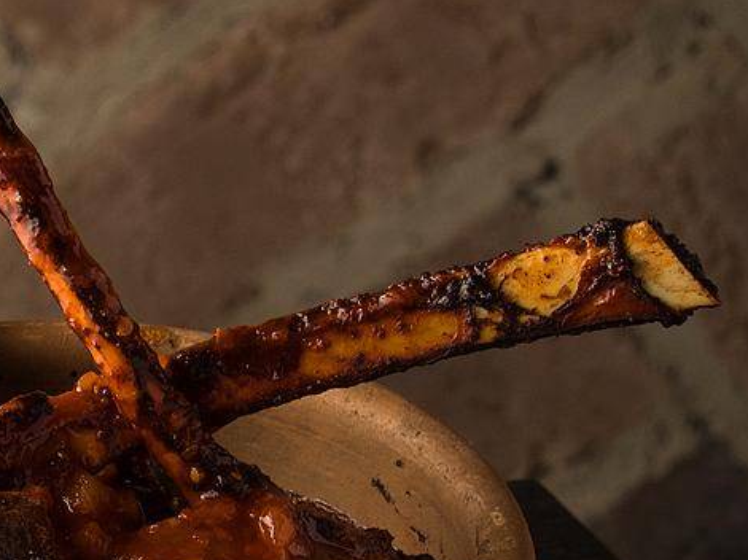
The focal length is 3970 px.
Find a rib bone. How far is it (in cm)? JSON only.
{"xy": [449, 318], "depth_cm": 68.1}
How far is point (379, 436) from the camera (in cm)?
71.4
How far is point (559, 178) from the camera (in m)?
1.112
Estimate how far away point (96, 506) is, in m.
0.670
